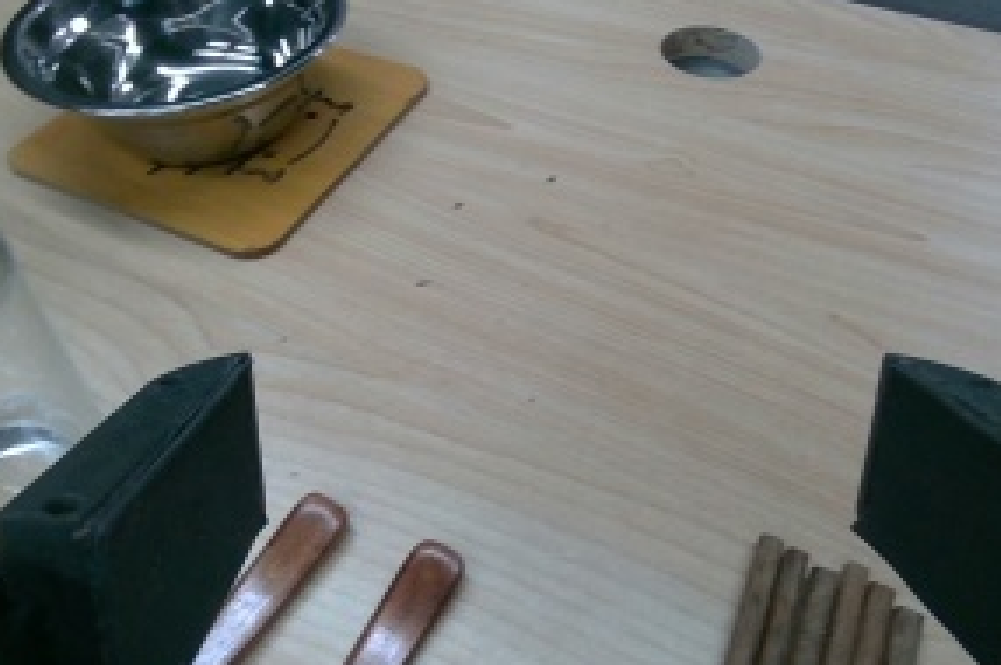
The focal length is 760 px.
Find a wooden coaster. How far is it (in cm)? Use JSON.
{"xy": [236, 204], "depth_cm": 30.2}
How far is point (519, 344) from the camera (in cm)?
26.1
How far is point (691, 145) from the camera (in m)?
0.331
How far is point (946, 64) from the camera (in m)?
0.371
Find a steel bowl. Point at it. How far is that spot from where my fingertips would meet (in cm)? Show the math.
Where the fingertips would meet: pixel (554, 400), depth ~ 11.2 cm
Steel bowl: pixel (169, 43), depth ~ 33.7 cm
Ahead = object depth - fingertip depth = 33.7 - 11.2 = 22.5 cm
Right of the fingertips ~ -15.3 cm
Down from the fingertips ~ -14.2 cm
Straight-line distance = sqrt(ahead**2 + right**2 + down**2) = sqrt(22.5**2 + (-15.3)**2 + (-14.2)**2) = 30.7 cm
